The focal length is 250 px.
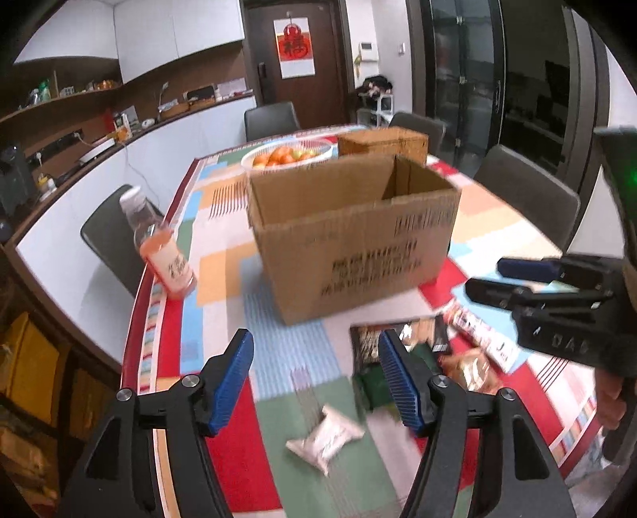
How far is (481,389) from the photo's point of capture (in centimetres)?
18.7

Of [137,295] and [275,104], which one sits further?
[275,104]

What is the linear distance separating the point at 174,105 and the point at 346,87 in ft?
5.241

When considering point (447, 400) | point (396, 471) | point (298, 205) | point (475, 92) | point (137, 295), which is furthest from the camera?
point (475, 92)

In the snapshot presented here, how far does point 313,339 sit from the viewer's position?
298 mm

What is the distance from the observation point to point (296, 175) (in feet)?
1.055

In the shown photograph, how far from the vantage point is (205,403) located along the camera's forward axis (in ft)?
0.226

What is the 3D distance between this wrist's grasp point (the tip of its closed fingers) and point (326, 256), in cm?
12.2

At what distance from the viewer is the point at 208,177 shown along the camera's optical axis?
0.778 m

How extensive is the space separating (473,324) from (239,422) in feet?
1.010

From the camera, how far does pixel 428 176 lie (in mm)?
287

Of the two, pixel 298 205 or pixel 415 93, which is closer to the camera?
pixel 298 205

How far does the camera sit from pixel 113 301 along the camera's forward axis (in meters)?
0.807

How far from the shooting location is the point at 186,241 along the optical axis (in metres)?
0.485

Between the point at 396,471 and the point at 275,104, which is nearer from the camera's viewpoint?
the point at 396,471

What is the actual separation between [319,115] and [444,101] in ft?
4.247

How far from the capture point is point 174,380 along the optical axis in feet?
0.864

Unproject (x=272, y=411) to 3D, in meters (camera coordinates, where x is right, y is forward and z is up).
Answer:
(-0.048, 0.235, -0.155)

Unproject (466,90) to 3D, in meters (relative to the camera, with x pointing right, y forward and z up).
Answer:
(1.036, 1.091, 1.242)

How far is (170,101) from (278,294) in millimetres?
2276

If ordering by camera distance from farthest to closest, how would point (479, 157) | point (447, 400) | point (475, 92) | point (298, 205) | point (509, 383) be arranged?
1. point (479, 157)
2. point (475, 92)
3. point (298, 205)
4. point (509, 383)
5. point (447, 400)

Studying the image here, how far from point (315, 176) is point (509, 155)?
26.34 inches

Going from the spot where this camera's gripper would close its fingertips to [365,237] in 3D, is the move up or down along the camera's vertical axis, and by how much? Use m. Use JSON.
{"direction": "up", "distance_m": 0.068}

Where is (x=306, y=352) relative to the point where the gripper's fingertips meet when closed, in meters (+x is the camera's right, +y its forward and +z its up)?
(-0.011, 0.156, -0.064)

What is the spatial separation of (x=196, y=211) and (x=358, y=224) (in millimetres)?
519

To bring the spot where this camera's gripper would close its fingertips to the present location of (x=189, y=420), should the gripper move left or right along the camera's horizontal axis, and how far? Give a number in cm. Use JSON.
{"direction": "left", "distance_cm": 3.8}

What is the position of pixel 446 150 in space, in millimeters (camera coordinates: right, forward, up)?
(1061, 1607, 974)
